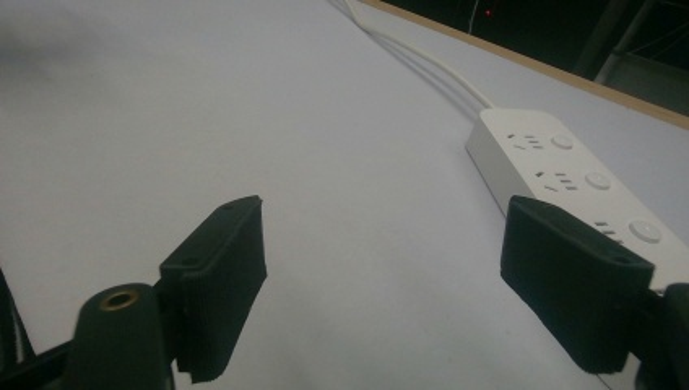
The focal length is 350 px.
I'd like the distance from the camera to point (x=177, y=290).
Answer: ~6.5 cm.
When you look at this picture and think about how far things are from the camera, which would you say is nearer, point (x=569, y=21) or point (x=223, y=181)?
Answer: Point (x=223, y=181).
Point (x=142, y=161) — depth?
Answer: ~23.6 cm.
